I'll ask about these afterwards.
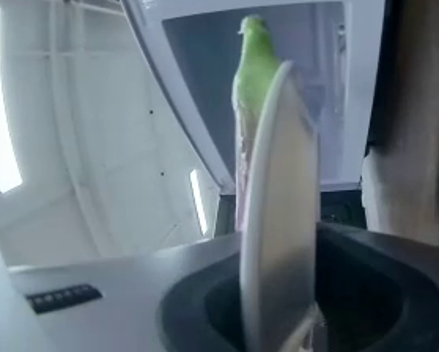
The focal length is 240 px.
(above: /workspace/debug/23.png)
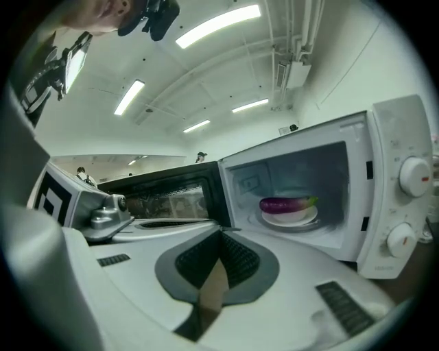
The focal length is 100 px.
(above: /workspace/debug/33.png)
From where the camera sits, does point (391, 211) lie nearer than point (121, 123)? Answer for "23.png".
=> yes
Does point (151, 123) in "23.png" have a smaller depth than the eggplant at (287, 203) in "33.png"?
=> no
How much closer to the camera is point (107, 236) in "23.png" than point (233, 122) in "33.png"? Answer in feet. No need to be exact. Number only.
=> 3
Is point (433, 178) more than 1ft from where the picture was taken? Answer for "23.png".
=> no
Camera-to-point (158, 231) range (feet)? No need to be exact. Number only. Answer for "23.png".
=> 14
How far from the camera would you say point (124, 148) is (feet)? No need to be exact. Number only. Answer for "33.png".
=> 9
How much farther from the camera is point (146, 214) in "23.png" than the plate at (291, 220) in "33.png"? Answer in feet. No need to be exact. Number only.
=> 12
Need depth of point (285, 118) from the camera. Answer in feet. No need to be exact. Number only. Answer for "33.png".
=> 12
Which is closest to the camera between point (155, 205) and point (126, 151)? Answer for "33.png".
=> point (155, 205)
